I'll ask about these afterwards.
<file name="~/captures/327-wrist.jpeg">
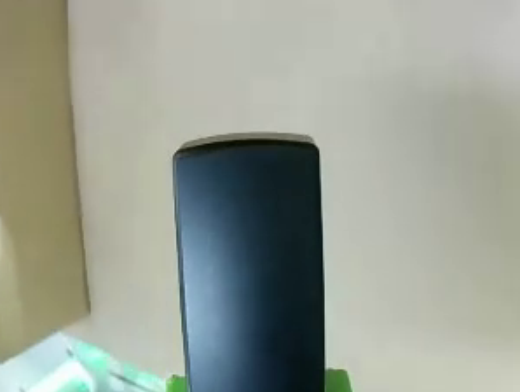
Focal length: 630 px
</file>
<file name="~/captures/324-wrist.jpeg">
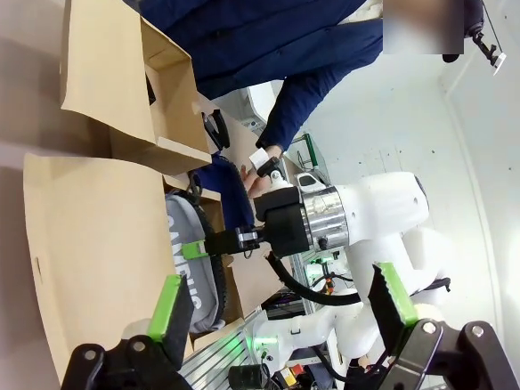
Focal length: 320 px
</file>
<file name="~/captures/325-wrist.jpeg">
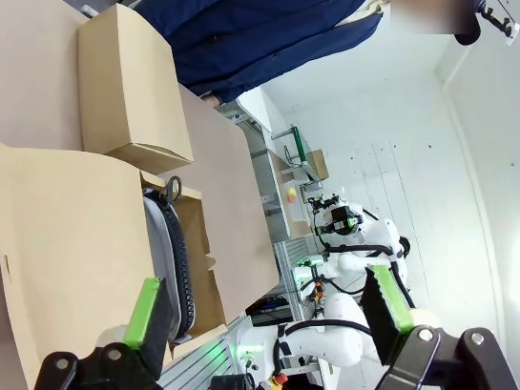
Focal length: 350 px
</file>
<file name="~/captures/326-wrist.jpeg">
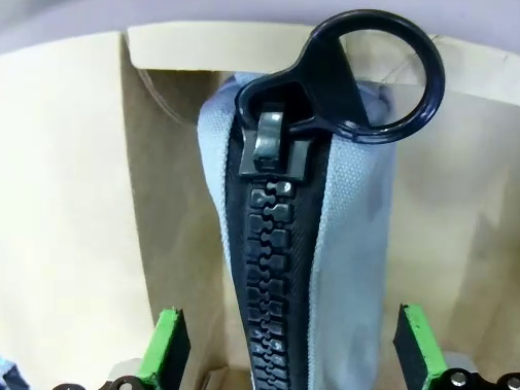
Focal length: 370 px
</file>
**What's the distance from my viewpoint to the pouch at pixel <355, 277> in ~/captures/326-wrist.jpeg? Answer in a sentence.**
From the lens, the pouch at pixel <355, 277> in ~/captures/326-wrist.jpeg is about 13.8 cm away.

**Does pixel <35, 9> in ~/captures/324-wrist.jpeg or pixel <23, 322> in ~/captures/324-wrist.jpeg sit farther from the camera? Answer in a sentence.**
Between pixel <35, 9> in ~/captures/324-wrist.jpeg and pixel <23, 322> in ~/captures/324-wrist.jpeg, the greater distance from the camera belongs to pixel <35, 9> in ~/captures/324-wrist.jpeg.

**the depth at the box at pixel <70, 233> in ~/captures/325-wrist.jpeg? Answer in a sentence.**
The camera sees the box at pixel <70, 233> in ~/captures/325-wrist.jpeg at a depth of 29.4 cm.

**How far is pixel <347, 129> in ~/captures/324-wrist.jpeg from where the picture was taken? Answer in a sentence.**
The image puts pixel <347, 129> in ~/captures/324-wrist.jpeg at a depth of 374.7 cm.

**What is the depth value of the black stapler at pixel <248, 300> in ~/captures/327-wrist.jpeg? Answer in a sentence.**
Looking through the camera, the black stapler at pixel <248, 300> in ~/captures/327-wrist.jpeg is about 11.5 cm away.

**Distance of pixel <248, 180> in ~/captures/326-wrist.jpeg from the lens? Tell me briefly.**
Pixel <248, 180> in ~/captures/326-wrist.jpeg sits 11.9 cm from the camera.

